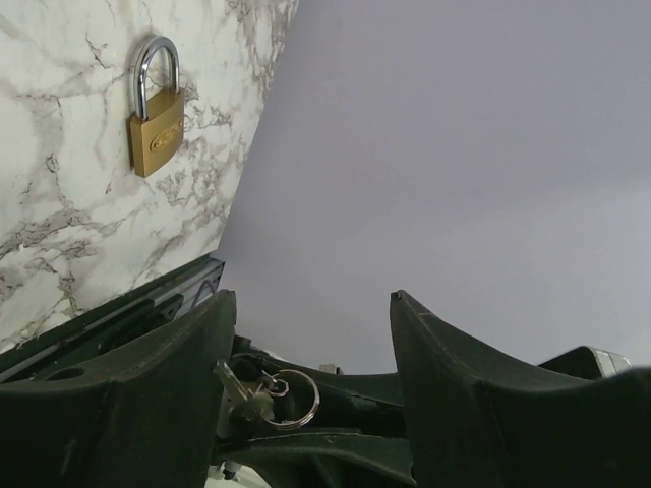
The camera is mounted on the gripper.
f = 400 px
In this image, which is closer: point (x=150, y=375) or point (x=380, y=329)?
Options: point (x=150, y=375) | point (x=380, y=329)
point (x=150, y=375)
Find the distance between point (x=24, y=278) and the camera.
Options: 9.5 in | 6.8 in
9.5 in
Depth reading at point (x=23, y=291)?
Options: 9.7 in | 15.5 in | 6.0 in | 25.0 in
9.7 in
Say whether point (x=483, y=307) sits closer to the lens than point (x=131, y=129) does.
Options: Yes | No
No
